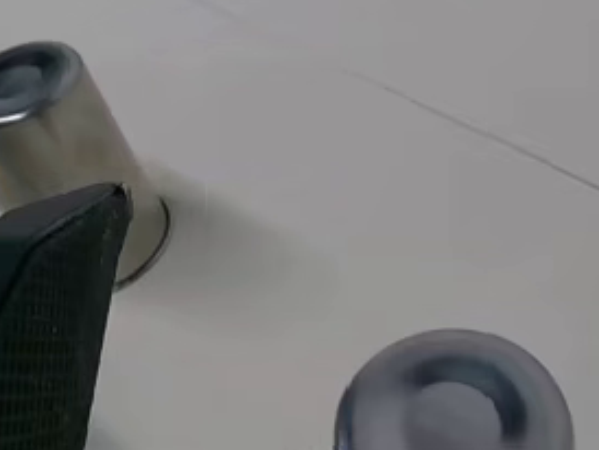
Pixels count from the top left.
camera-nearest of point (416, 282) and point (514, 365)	point (514, 365)
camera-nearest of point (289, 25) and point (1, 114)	point (1, 114)
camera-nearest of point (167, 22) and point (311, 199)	point (311, 199)
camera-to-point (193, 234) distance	32 cm
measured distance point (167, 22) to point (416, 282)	21 cm
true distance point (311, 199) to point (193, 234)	5 cm
